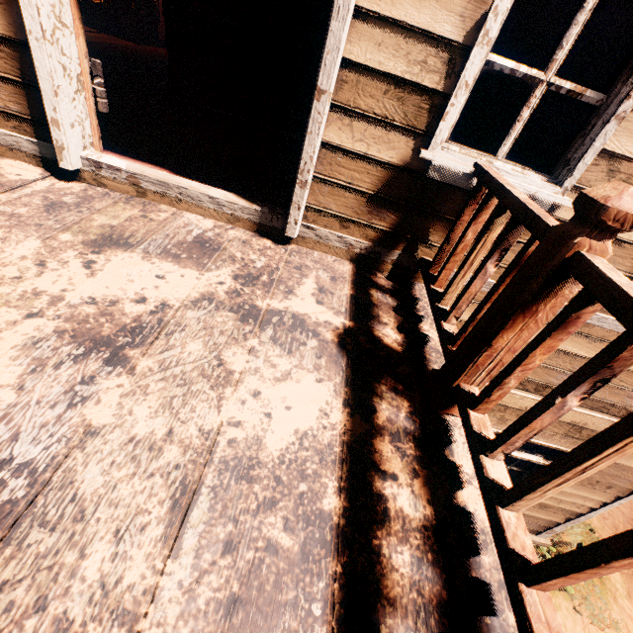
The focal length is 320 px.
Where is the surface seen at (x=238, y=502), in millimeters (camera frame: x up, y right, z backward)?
(-625, -260, -1062)

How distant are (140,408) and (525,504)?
1.38m

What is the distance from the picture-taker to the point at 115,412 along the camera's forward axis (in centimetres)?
117

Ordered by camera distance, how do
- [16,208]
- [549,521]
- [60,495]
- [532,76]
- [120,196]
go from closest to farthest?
[60,495], [532,76], [16,208], [120,196], [549,521]

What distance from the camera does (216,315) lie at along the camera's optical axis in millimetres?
1692

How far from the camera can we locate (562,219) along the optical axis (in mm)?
2154

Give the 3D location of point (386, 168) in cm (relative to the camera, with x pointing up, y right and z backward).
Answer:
(98, 46, -211)

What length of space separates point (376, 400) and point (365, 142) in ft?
5.20

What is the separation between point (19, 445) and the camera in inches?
40.1

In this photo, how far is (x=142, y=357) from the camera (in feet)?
4.53

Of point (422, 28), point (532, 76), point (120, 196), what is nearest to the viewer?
point (422, 28)

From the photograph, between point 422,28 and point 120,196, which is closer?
point 422,28

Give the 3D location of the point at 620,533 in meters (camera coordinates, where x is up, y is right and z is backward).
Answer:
(-0.49, 0.69, -0.72)

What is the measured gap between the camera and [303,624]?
2.89 feet

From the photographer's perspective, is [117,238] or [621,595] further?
[621,595]

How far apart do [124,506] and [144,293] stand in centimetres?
105

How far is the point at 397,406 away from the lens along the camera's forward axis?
61.1 inches

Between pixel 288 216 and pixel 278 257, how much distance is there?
302 mm

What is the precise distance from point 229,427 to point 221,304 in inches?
29.6

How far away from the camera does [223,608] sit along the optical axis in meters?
0.86

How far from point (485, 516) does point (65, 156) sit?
3191 mm

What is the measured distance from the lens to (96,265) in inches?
68.2

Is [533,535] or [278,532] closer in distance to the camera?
[278,532]
